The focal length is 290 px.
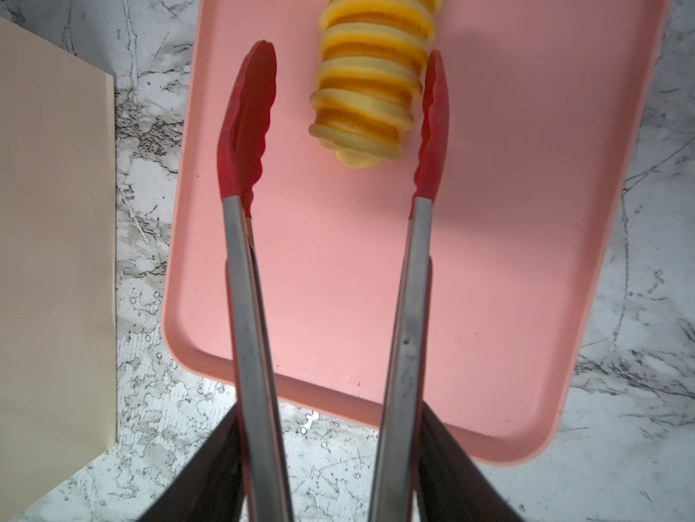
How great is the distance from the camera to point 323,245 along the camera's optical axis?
200mm

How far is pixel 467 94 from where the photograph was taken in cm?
18.1

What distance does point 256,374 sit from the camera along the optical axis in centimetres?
8.7

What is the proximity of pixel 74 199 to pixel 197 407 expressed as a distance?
0.554 ft

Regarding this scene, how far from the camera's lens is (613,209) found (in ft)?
0.558

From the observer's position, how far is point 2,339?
16.0 cm

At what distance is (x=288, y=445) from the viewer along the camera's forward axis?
221mm

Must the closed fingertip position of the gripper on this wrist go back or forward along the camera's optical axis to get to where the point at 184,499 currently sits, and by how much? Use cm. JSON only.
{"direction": "back", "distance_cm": 3.7}

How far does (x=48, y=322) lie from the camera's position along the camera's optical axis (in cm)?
18.3

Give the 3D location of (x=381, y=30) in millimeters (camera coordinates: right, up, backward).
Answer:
(16, 101, -134)

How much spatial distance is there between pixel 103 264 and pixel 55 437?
114 millimetres

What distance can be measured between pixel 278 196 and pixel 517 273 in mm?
163

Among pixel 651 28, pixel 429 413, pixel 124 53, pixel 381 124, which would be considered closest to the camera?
pixel 429 413

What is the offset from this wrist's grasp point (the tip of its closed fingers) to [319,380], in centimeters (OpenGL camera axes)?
(-1.4, -3.2, -11.4)

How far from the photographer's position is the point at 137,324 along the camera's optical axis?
22.7cm

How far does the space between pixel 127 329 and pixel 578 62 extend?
14.01 inches

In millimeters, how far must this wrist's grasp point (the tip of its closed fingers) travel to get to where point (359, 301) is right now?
108

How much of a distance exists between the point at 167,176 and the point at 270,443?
0.675 ft

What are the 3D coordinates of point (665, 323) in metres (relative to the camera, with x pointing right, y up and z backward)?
(0.189, -0.035, -0.186)

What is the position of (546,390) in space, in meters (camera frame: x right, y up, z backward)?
(0.123, -0.075, -0.192)

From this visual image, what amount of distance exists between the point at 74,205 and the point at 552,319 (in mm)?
324

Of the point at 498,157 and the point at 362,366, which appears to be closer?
the point at 498,157

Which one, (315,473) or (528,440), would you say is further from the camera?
(315,473)

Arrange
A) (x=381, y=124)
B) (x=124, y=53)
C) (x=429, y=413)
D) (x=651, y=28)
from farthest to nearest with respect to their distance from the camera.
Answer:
(x=124, y=53), (x=651, y=28), (x=381, y=124), (x=429, y=413)

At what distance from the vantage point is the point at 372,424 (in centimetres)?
19.7

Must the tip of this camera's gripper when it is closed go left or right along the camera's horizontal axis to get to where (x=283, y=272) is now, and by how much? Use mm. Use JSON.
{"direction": "left", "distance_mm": 39}
